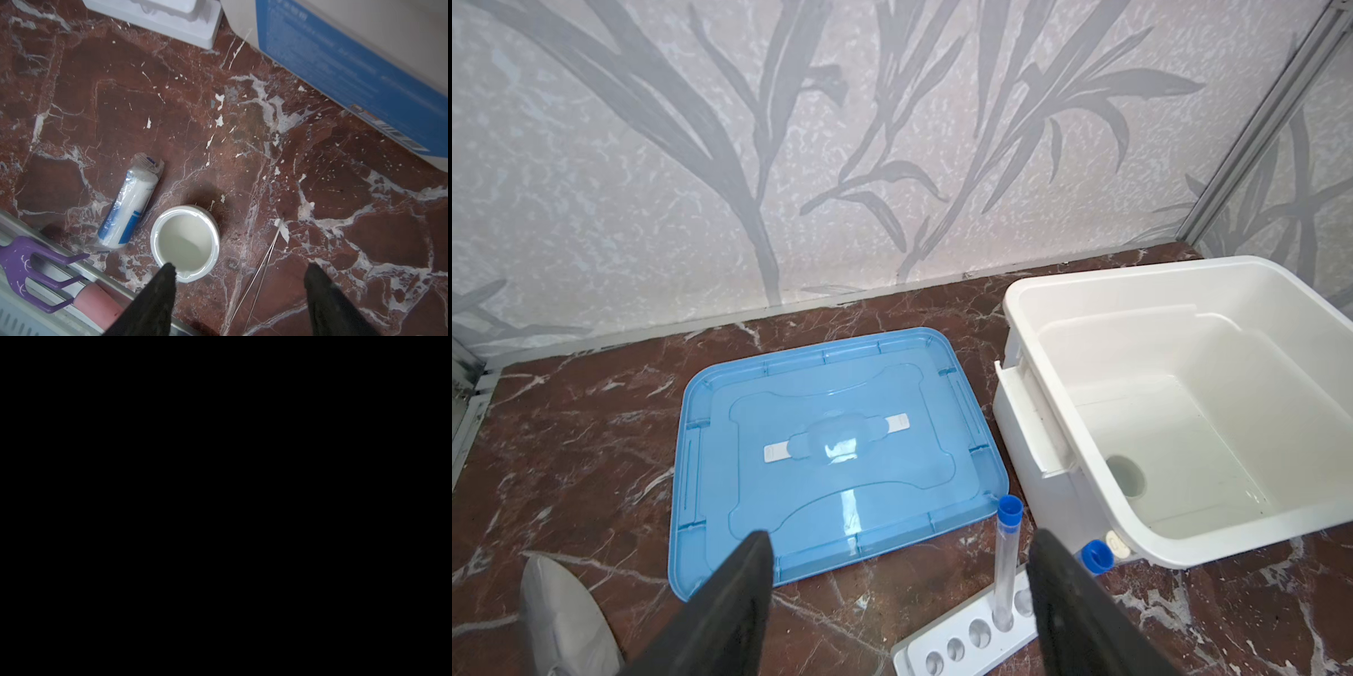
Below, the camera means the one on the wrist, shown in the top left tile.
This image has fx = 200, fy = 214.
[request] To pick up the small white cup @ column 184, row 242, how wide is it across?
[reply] 2.8 in
